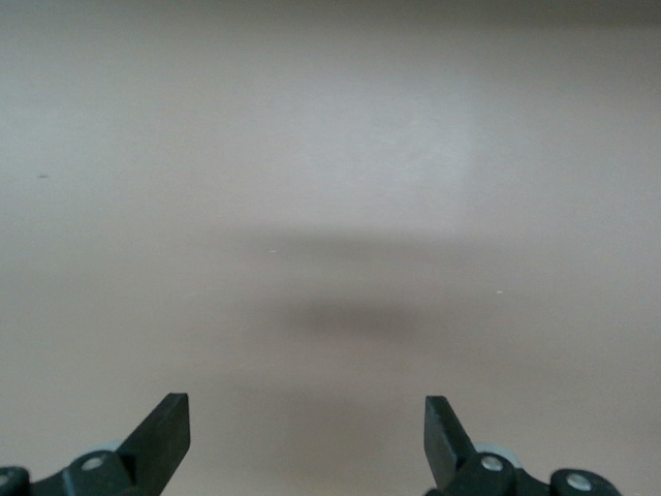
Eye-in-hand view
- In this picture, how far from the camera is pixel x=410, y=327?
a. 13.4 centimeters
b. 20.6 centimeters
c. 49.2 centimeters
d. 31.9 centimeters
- c.
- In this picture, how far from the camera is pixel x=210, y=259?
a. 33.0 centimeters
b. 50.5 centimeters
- b.
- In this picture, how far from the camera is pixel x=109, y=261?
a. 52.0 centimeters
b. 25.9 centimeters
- a.
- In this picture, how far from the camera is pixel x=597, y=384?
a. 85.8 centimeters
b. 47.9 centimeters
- b.
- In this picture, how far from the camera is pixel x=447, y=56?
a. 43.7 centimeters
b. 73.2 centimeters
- a.
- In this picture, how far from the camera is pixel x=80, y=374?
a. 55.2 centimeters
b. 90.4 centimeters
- a.
